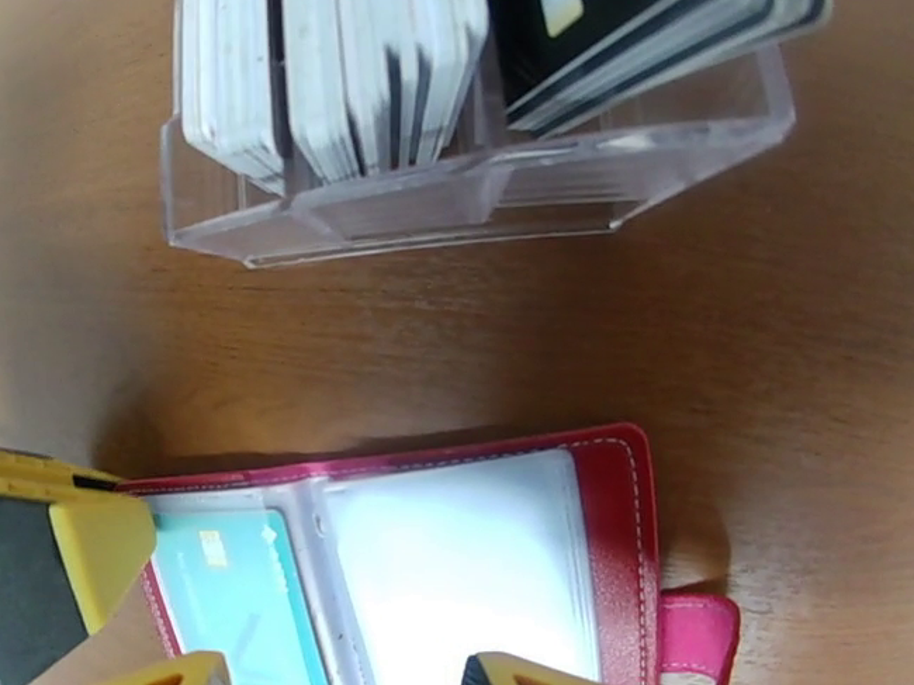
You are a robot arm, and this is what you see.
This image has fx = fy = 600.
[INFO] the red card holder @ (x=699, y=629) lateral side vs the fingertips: right
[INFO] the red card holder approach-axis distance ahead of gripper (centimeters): 1.1
